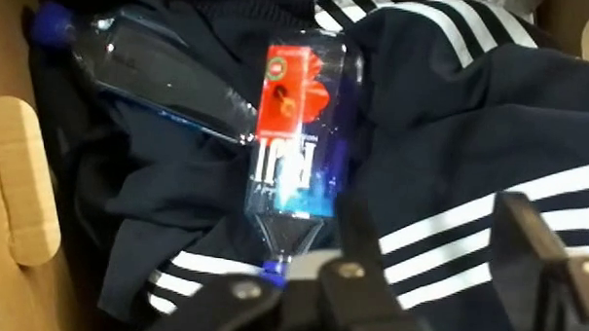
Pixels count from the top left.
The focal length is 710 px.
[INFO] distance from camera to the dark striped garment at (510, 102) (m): 0.40
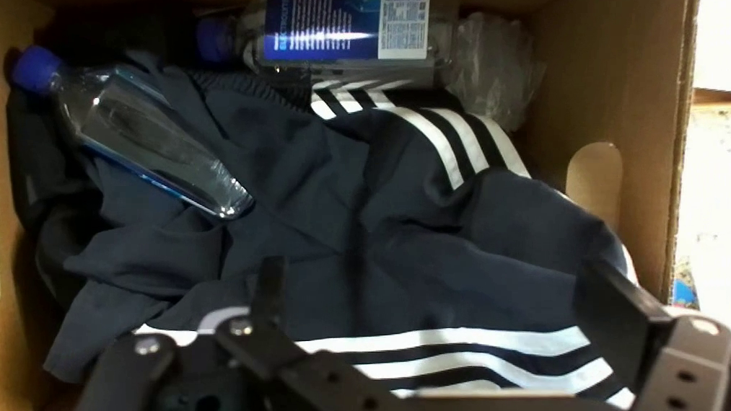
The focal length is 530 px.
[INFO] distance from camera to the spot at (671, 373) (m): 0.10
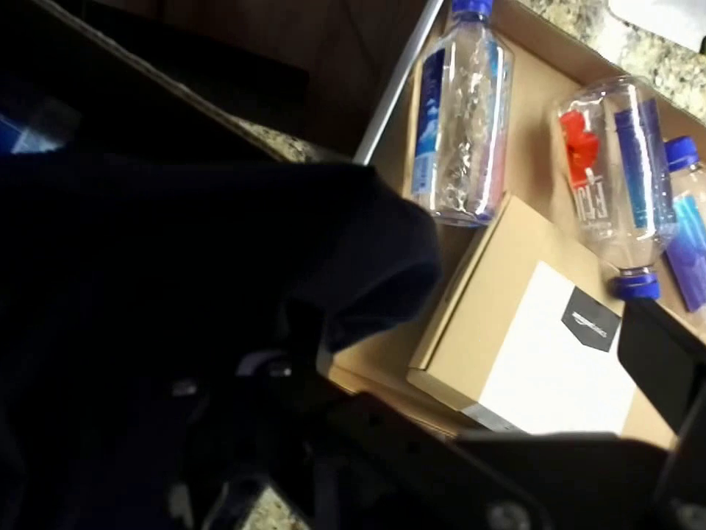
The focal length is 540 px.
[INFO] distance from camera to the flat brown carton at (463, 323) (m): 0.40
